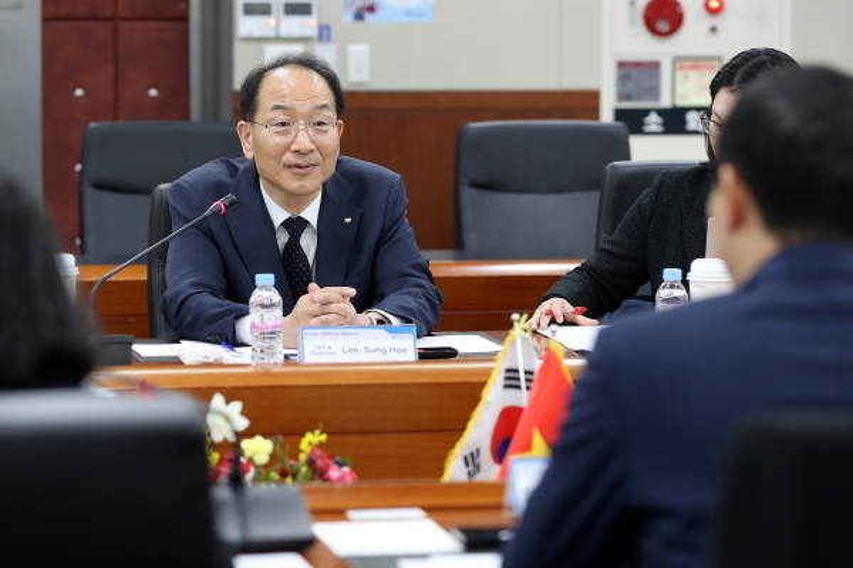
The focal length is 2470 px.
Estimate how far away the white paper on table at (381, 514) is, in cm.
273.9
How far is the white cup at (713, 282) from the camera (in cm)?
441.1
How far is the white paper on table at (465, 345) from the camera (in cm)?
498.5
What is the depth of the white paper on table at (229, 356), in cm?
451.1
